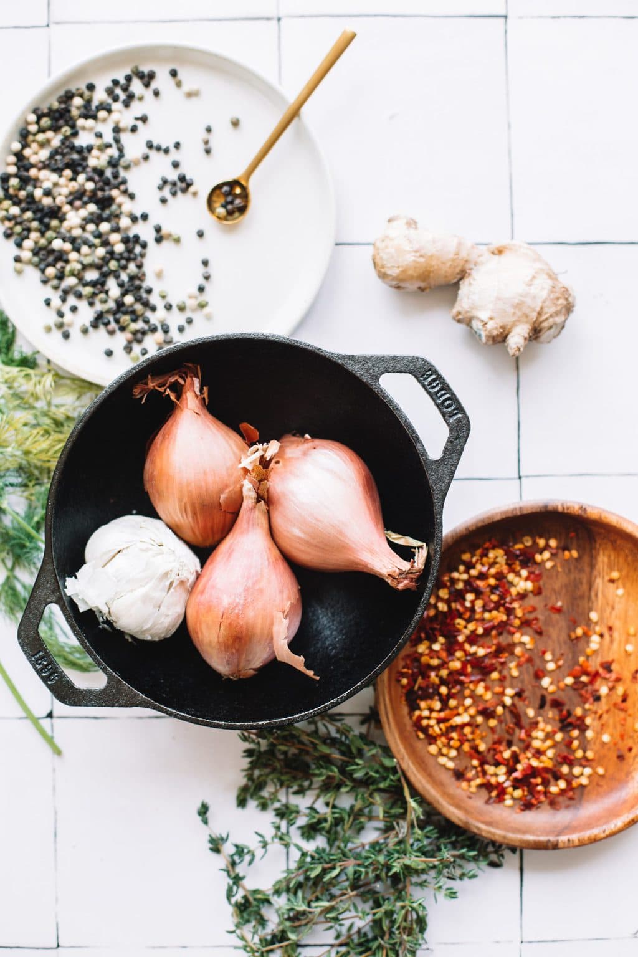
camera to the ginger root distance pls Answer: About 51.7cm.
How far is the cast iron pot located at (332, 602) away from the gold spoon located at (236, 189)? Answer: Best guess: 18.2cm.
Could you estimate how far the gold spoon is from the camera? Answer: Around 52.7cm.
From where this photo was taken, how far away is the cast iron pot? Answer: Close to 52.0cm.
